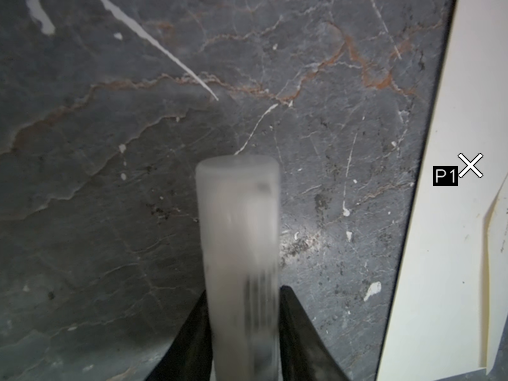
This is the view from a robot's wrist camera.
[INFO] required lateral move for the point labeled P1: right
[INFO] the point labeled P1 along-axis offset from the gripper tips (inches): 2
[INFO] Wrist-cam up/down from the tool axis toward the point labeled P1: up
